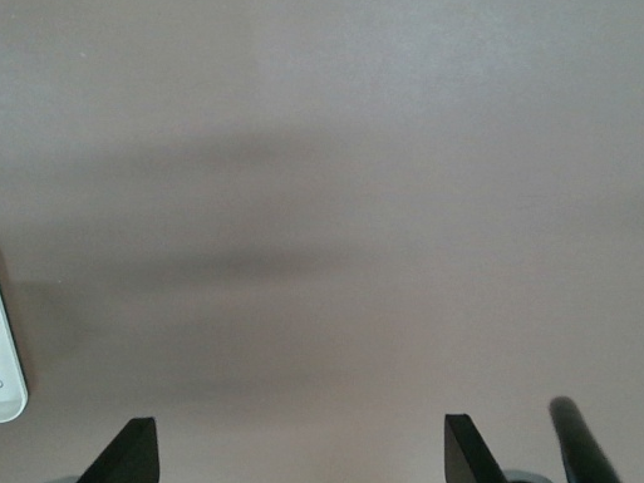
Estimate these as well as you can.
Quick one: the point at x=73, y=453 nearer the lens than the point at x=532, y=98? Write 1 for yes and 0 for no. -> 0
